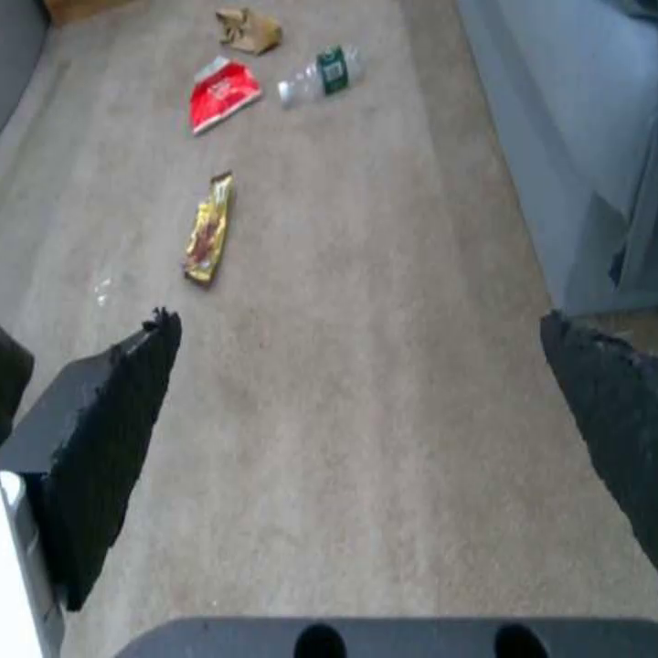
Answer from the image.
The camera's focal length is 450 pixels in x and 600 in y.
Between the gold-brown wrapper and the red packet, which is further from where the shot was taken?
Answer: The red packet is deeper.
From this vantage point, how far off is the small bottle?
Answer: Close to 92.4 cm.
What's the biggest dimension of the gold-brown wrapper?
Answer: About 19.4 cm, I think.
